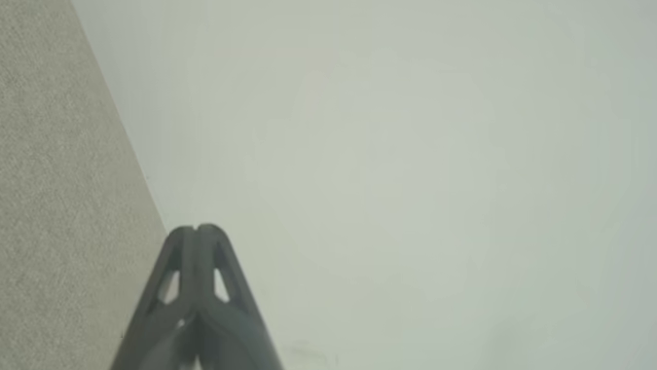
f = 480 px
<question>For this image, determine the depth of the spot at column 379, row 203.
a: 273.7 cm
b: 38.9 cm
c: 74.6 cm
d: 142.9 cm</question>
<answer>c</answer>
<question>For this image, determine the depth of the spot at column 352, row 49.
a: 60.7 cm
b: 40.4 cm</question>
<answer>a</answer>
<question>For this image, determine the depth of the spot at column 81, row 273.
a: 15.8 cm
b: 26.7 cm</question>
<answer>b</answer>
